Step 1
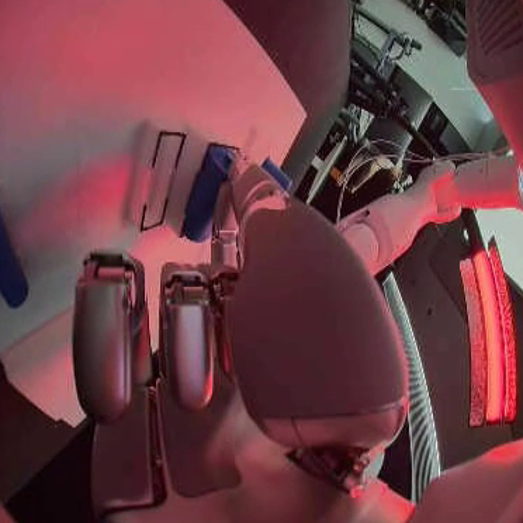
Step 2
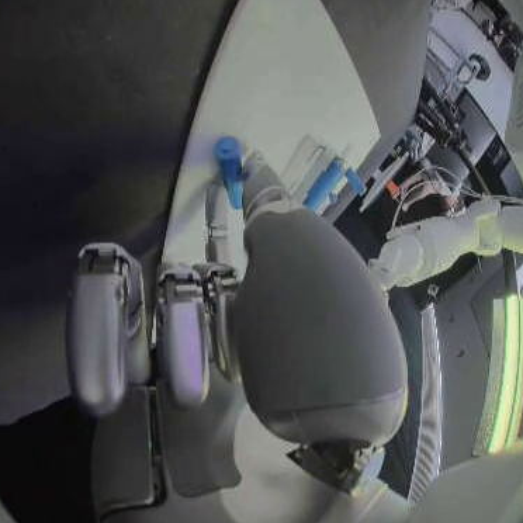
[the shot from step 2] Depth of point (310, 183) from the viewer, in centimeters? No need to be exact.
19cm
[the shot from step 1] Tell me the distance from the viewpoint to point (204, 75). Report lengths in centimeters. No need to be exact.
9cm
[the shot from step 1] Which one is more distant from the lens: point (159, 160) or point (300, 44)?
point (300, 44)
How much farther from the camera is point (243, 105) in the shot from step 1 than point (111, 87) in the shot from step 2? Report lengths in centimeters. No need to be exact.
9cm
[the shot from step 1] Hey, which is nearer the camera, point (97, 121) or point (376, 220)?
point (97, 121)
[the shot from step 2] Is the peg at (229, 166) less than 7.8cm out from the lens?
no
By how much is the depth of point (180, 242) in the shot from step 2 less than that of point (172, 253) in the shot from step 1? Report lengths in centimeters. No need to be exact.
3cm
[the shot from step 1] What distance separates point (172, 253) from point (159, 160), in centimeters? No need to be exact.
10cm
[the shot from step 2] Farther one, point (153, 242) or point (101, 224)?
point (153, 242)
